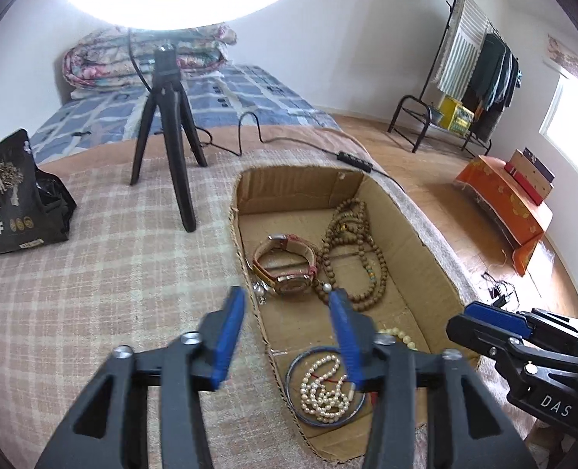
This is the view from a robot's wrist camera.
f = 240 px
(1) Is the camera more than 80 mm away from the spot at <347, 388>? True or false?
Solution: True
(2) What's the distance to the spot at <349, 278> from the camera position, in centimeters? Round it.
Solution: 24 cm
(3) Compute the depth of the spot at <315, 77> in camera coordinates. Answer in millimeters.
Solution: 1409 mm
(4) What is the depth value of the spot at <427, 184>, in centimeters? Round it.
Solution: 122 cm
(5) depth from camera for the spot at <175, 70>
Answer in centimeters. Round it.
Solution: 18 cm
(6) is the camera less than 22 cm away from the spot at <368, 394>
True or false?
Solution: True
